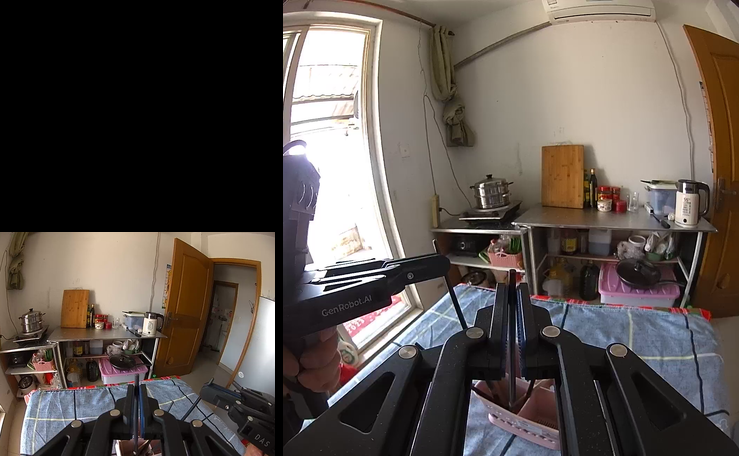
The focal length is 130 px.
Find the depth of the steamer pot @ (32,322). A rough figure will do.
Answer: about 853 mm
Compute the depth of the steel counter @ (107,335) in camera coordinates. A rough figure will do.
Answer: about 1161 mm
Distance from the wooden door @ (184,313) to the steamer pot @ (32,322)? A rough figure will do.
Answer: about 1703 mm
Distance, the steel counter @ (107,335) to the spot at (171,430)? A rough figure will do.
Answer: about 1151 mm
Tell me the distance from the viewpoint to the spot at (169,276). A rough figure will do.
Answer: about 1572 mm
